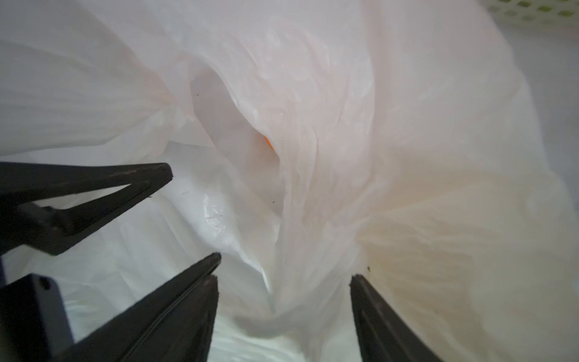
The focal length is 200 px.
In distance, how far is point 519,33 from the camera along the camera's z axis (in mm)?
144

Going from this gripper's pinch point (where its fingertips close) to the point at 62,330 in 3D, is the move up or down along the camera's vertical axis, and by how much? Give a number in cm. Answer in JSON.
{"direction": "down", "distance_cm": 2.3}

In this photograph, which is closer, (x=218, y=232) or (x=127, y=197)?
(x=127, y=197)

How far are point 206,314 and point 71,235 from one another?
99mm

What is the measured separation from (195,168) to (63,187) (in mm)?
143

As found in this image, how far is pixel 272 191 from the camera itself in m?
0.208

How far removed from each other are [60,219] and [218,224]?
0.425 ft

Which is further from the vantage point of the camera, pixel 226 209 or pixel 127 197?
pixel 226 209

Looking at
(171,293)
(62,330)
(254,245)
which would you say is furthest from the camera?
(254,245)

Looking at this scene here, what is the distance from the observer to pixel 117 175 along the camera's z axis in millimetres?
105

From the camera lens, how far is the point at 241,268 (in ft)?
0.709

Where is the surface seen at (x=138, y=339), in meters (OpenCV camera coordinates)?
(-0.039, 0.042, 0.055)

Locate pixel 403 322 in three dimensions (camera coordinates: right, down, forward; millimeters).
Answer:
(39, 46, 65)

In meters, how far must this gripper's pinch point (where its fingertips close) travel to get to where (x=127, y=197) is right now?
0.103

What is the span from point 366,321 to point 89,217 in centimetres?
15.5

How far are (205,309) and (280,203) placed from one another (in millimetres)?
130

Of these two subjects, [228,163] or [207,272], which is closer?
[207,272]

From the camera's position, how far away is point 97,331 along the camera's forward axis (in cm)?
5.4

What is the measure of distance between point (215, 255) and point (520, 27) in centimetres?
24.9

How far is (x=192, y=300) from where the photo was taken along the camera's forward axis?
75 mm

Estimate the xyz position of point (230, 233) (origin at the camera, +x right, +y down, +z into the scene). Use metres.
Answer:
(-0.056, 0.063, 0.222)

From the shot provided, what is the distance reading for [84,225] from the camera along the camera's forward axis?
0.118 metres

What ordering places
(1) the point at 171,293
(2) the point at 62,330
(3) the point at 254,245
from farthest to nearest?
(3) the point at 254,245 > (2) the point at 62,330 > (1) the point at 171,293

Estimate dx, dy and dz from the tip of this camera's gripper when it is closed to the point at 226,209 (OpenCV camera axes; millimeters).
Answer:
(-60, -11, 129)

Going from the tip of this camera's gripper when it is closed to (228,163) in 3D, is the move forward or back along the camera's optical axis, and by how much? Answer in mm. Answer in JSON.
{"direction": "forward", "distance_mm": 128}

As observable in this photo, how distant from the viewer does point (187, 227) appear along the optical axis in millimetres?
239

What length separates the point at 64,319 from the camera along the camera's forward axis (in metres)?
0.104
